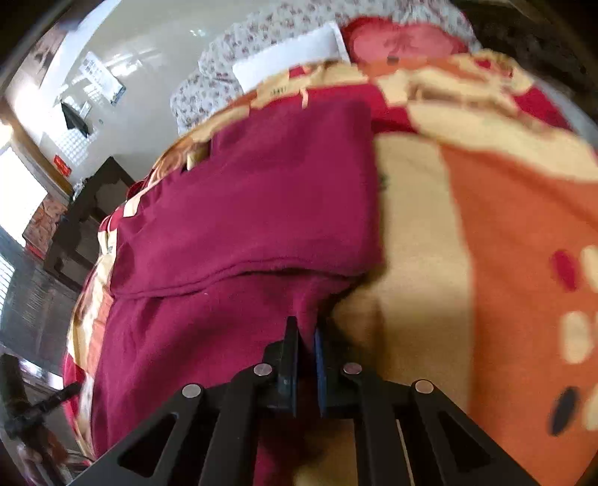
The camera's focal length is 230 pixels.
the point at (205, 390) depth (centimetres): 7.0
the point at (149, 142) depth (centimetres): 116.9
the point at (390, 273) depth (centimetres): 13.2
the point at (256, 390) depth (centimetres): 6.9
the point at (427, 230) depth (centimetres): 13.2
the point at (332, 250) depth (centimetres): 12.8
